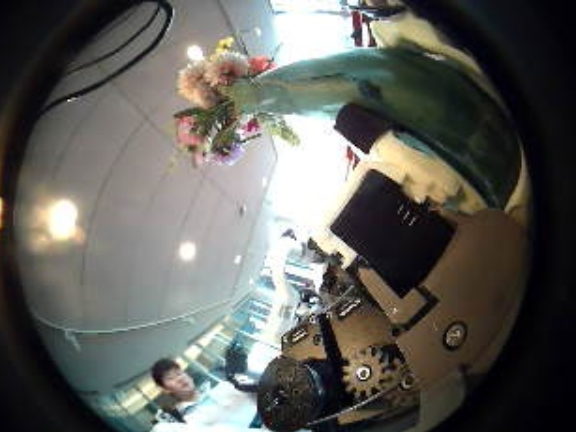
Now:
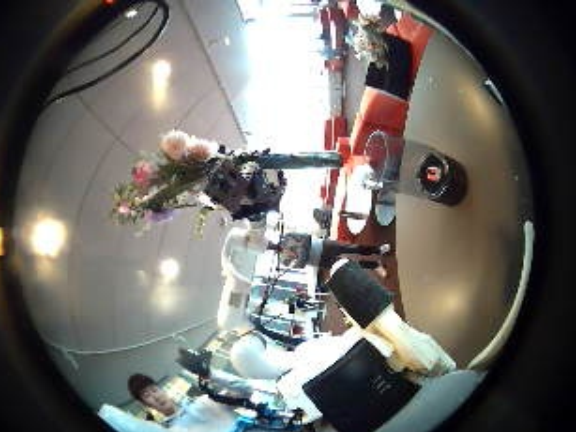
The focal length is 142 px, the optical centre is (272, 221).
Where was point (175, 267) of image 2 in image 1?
[193, 250]
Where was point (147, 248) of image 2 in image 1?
[168, 231]
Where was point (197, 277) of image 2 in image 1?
[213, 261]
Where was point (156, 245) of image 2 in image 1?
[178, 228]
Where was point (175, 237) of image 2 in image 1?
[196, 221]
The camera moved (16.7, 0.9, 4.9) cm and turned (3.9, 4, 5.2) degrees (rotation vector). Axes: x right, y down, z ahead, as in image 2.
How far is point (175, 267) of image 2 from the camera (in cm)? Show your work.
Same point in image 1: (193, 250)
Lens distortion: too large to triangulate
Depth ~ 184.2 cm
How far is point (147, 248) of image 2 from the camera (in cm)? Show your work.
Same point in image 1: (168, 231)
Lens distortion: too large to triangulate
Depth ~ 135.7 cm
